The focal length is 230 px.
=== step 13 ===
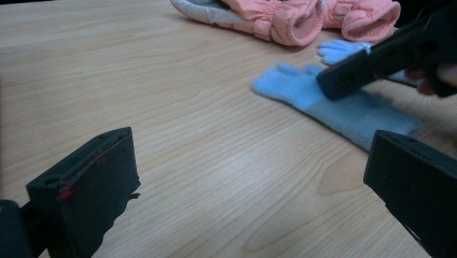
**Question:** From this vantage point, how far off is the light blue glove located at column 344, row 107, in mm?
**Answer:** From the viewpoint of this photo, the light blue glove located at column 344, row 107 is 190 mm away.

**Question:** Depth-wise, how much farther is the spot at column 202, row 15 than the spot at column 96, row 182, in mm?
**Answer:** In this image, the spot at column 202, row 15 is behind the spot at column 96, row 182 by roughly 259 mm.

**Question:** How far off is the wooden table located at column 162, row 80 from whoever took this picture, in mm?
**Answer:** The distance from the camera to the wooden table located at column 162, row 80 is 223 mm.

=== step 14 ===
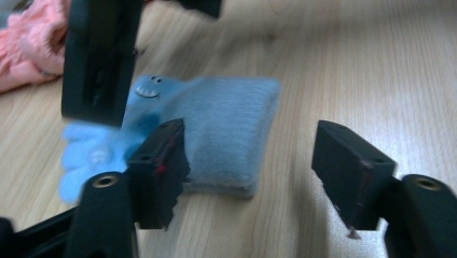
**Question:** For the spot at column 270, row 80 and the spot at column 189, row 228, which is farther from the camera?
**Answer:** Between the spot at column 270, row 80 and the spot at column 189, row 228, the one lying at greater depth is the spot at column 270, row 80.

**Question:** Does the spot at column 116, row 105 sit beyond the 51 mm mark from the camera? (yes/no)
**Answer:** yes

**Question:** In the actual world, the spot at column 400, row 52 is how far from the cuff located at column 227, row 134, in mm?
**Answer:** Measured point to point, the spot at column 400, row 52 and the cuff located at column 227, row 134 are 122 mm apart.

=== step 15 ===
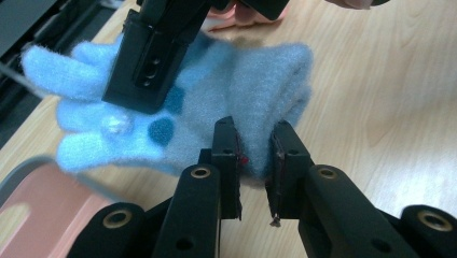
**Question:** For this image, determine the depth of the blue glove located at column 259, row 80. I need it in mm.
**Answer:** The distance from the camera to the blue glove located at column 259, row 80 is 94 mm.

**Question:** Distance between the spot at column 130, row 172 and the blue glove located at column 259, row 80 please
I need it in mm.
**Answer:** Going straight from the spot at column 130, row 172 to the blue glove located at column 259, row 80 covers 238 mm.

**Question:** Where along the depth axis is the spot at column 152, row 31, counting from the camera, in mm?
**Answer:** The image puts the spot at column 152, row 31 at a depth of 81 mm.

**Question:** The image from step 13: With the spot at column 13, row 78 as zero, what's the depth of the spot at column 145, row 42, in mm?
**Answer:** The depth offset of the spot at column 145, row 42 relative to the spot at column 13, row 78 is 73 mm.

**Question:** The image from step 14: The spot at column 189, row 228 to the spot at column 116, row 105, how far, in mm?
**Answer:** Straight-line distance, the spot at column 189, row 228 to the spot at column 116, row 105: 69 mm.

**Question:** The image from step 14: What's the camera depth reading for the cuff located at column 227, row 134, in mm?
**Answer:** Relative to the camera, the cuff located at column 227, row 134 sits at a depth of 121 mm.

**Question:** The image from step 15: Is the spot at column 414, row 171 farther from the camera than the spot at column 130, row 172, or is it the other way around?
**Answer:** Of the pair the spot at column 414, row 171 and the spot at column 130, row 172, the one farther out is the spot at column 130, row 172.

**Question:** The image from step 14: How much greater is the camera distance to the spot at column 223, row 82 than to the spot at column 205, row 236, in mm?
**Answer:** The spot at column 223, row 82 sits deeper in the scene than the spot at column 205, row 236, by 23 mm.

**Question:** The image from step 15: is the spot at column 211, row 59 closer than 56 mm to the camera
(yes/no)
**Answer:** no

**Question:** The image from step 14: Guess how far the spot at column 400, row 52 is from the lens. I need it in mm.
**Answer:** By my estimate, the spot at column 400, row 52 is 145 mm from the camera.

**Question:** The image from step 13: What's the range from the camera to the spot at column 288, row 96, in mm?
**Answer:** From the lens, the spot at column 288, row 96 is about 205 mm away.

